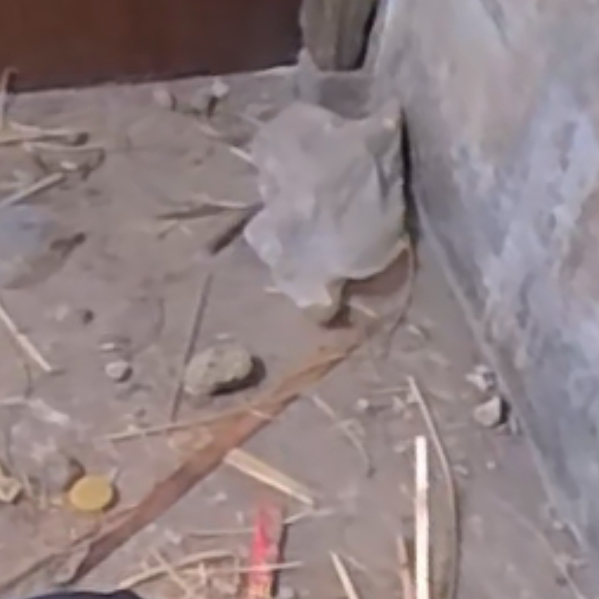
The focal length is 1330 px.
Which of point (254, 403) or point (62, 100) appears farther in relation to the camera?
point (62, 100)

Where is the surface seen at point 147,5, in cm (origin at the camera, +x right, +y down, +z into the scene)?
(-17.6, -33.8, 155.3)

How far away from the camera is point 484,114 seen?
50.80 inches

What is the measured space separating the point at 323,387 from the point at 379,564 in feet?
0.680

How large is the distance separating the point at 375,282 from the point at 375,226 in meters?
0.059

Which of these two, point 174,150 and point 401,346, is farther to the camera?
point 174,150

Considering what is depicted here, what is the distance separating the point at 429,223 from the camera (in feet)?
4.684

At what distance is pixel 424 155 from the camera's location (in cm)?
141.8

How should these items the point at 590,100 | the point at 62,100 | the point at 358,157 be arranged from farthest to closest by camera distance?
the point at 62,100 → the point at 358,157 → the point at 590,100

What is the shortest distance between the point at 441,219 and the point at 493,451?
0.276m

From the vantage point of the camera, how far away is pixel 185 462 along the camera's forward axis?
1.212 m

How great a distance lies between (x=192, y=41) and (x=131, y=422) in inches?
21.75

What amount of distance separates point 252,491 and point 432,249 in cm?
38.3

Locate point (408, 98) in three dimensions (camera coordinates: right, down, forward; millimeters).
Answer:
(117, -217, 1465)

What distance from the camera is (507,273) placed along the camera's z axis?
128.1 cm

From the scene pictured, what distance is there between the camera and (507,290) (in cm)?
128.7

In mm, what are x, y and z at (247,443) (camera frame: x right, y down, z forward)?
(-49, 135, 1233)

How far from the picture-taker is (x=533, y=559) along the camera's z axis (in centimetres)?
118.2

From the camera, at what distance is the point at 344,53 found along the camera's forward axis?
155.3 centimetres

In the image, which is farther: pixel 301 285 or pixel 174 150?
pixel 174 150

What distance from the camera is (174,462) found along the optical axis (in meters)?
1.212

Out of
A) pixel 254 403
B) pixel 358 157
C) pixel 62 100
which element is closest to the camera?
pixel 254 403

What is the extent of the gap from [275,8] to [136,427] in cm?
58.9
